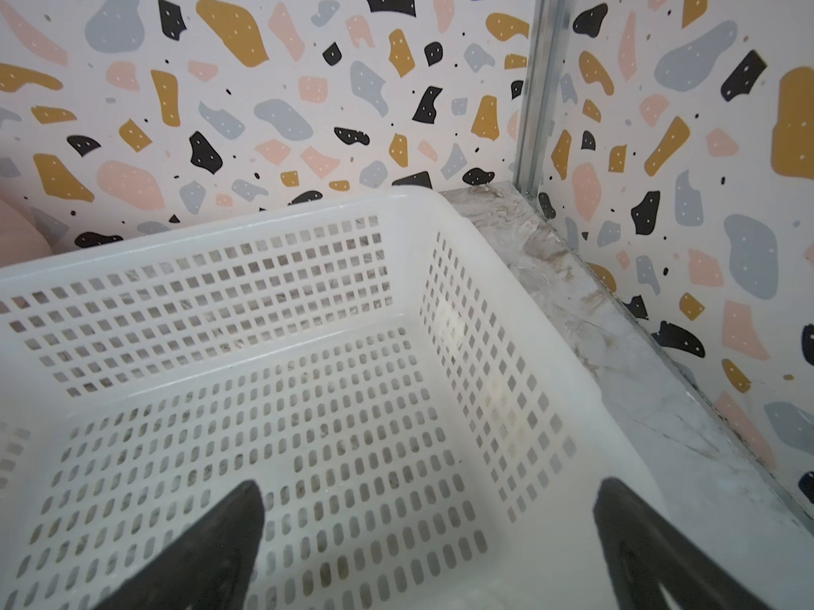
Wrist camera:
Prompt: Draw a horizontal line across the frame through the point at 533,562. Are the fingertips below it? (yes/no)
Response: No.

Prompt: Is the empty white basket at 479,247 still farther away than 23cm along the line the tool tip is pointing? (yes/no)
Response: No.

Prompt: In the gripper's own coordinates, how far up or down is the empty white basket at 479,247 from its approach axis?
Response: 2.3cm up.

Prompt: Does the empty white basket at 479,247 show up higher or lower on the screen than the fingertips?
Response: Higher.

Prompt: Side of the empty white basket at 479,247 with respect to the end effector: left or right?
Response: Right.

